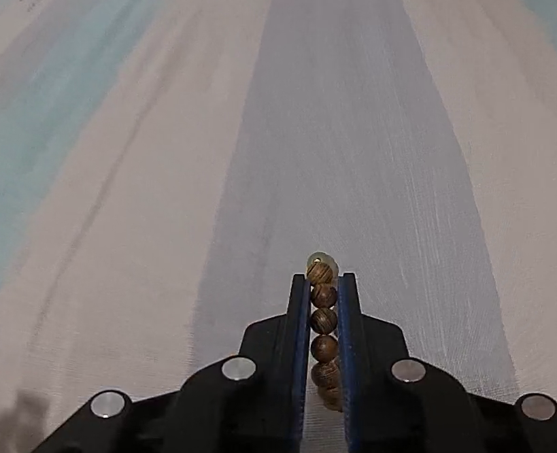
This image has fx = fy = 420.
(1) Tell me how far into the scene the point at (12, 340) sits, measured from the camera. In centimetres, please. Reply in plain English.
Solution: The point at (12, 340) has a depth from the camera of 20.9 centimetres.
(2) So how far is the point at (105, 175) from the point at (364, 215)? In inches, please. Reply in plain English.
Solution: The straight-line distance between the point at (105, 175) and the point at (364, 215) is 7.3 inches.
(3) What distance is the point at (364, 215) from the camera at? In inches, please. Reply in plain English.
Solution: The point at (364, 215) appears at a camera distance of 8.9 inches.
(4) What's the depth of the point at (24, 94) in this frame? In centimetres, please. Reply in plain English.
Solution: The distance from the camera to the point at (24, 94) is 39.7 centimetres.
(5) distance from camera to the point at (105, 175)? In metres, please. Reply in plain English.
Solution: Seen from the camera, the point at (105, 175) lies at a depth of 0.284 metres.
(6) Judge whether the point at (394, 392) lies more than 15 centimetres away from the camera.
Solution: no
